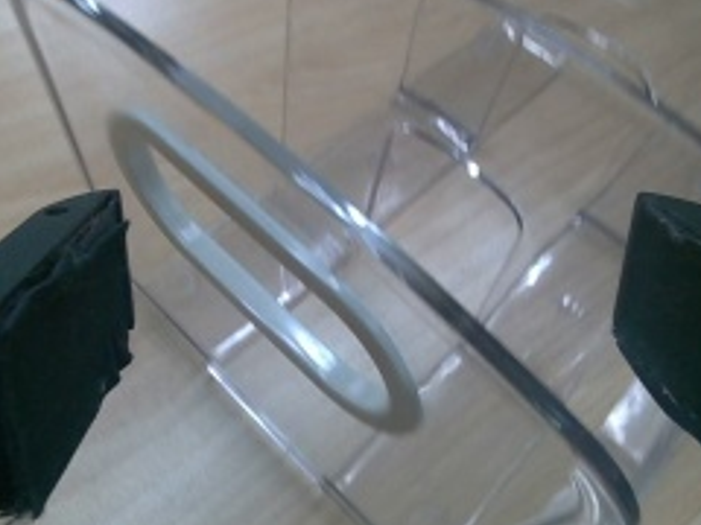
Question: How far back from the lens is point (343, 10), in inches?
Answer: 13 inches

Question: So which is further, point (518, 255) or point (159, 450)?
Answer: point (518, 255)

Question: What is the distance between the camera and point (325, 91), in inches?
Answer: 12 inches

Question: Tell me: point (24, 395) or point (337, 430), which is nearer the camera?
Answer: point (24, 395)

Question: Estimate, in the real 3D scene, the distance from point (127, 450) to point (24, 395). Use inches.
Answer: 6 inches

Question: Point (325, 91) to point (159, 450), how far, in inches?
Answer: 7 inches

